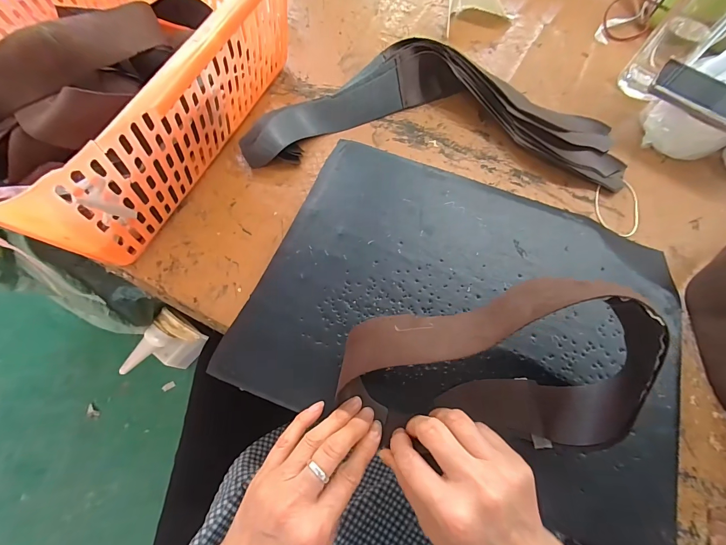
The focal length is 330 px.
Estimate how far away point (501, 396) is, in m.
0.197
